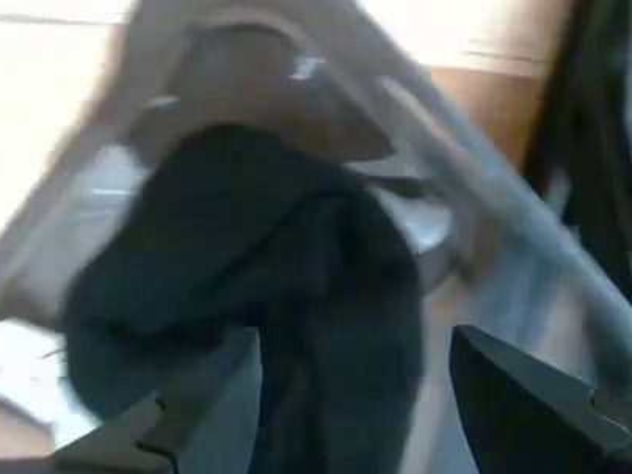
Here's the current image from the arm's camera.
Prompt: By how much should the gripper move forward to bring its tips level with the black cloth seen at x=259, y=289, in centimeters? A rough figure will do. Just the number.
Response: 3

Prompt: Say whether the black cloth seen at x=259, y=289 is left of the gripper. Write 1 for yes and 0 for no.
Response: 1

